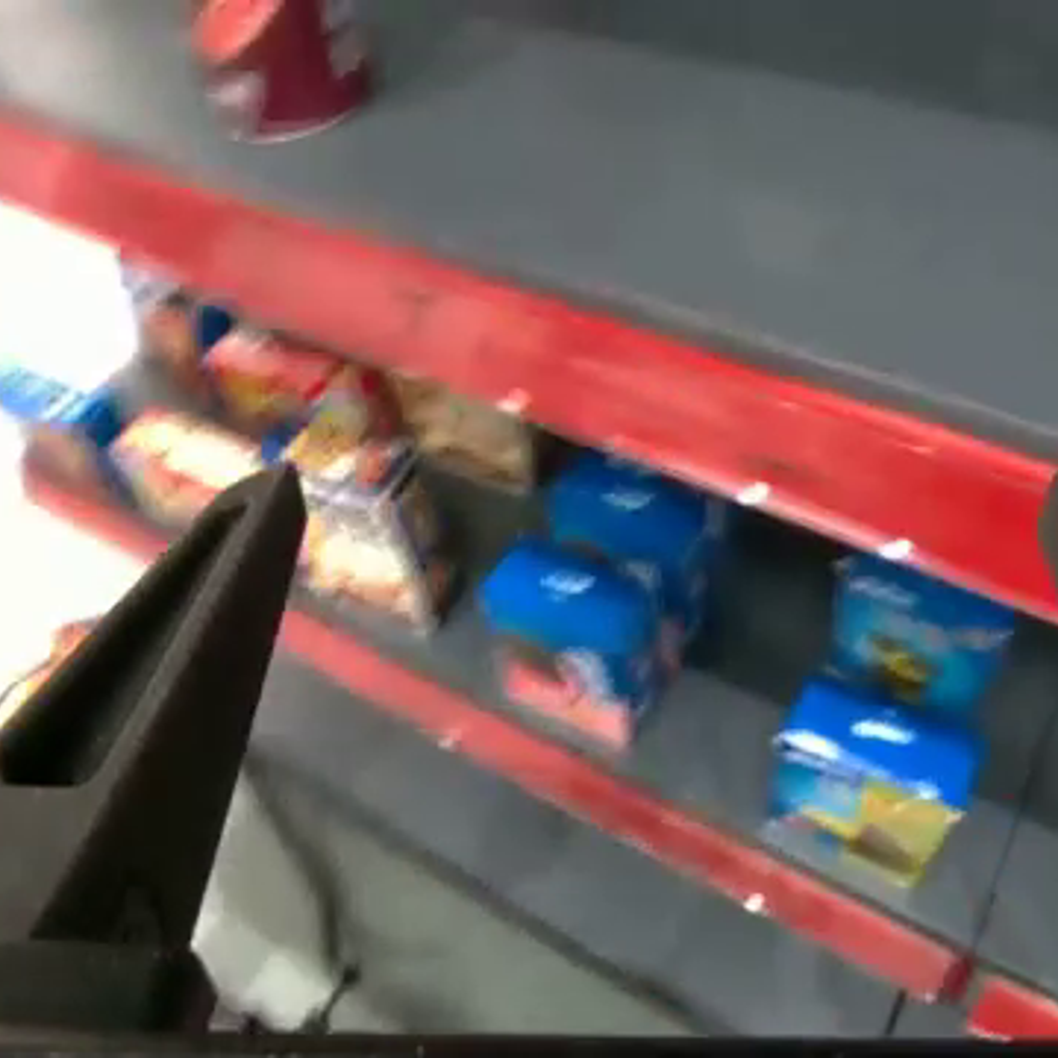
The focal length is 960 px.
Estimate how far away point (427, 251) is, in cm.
32.4
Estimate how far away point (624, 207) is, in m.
0.33
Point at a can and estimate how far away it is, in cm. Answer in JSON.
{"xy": [277, 45], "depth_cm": 34.4}
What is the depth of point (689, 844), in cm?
64.0
